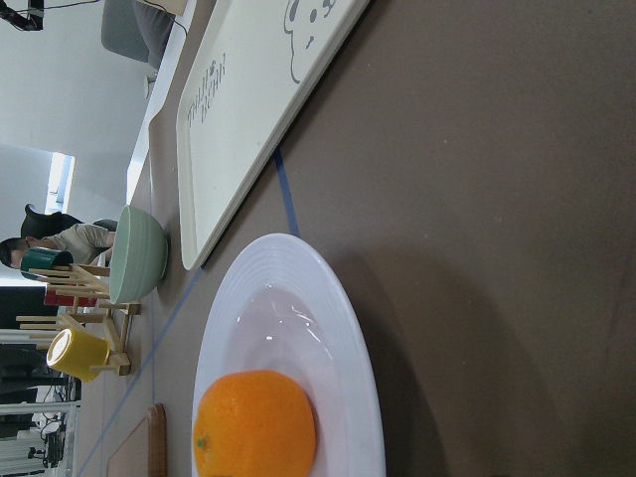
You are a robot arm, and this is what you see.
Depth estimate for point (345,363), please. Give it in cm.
19.6 cm
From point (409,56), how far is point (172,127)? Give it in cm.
53.6 cm
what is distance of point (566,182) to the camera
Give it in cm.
15.6 cm
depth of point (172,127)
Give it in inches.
27.3 in
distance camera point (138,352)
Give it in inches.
27.7 in
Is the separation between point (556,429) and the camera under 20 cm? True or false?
True
